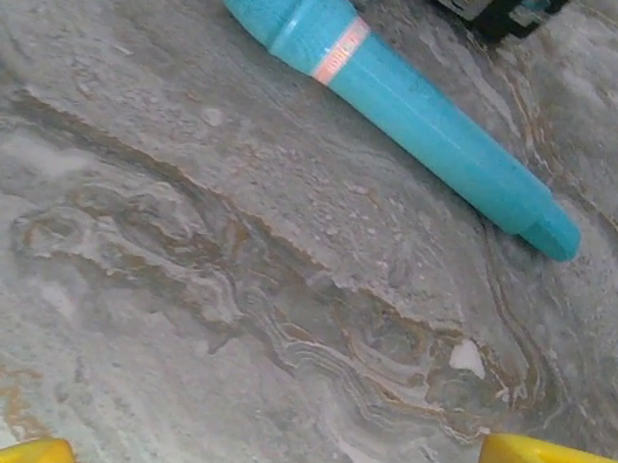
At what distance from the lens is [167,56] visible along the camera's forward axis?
0.27 m

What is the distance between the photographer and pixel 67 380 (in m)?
0.21

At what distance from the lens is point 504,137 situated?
1.125 feet

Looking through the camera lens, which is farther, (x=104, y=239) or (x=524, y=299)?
(x=524, y=299)

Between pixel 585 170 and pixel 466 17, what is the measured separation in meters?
0.12

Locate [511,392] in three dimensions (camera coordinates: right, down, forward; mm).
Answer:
(107, 85, 286)

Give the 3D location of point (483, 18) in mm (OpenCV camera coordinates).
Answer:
(106, -130, 344)

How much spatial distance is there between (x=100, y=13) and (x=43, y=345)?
6.49 inches

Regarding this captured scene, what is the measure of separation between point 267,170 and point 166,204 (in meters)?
0.06

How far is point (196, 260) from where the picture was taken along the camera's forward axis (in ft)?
0.80

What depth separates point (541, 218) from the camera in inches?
11.66

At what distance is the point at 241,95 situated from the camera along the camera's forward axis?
280mm

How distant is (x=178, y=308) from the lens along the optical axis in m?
0.23

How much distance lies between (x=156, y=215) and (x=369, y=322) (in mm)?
115

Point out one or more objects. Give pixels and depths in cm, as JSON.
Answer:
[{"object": "teal cylinder", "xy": [398, 107], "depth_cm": 27.8}]

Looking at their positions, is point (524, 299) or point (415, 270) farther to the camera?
point (524, 299)

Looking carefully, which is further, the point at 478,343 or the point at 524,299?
the point at 524,299

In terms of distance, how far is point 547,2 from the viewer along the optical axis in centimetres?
32.3
